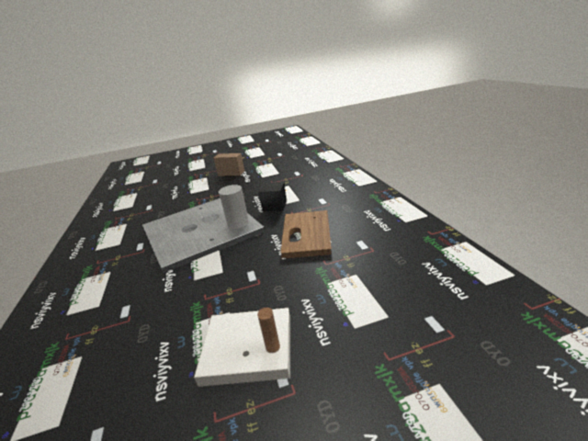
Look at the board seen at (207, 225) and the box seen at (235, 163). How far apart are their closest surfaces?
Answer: 13.7 cm
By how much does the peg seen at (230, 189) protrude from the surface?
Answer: 6.3 cm
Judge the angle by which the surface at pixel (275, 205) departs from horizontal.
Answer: 90°
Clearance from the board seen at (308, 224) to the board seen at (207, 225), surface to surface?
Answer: 3.4 cm
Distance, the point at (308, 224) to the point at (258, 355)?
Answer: 25.7 cm
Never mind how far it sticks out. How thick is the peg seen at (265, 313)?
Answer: 1.5 cm
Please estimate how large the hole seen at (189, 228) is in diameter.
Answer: 2.8 cm
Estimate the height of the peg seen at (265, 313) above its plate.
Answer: 4.6 cm
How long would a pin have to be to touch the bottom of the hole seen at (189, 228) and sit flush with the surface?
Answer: 0.6 cm
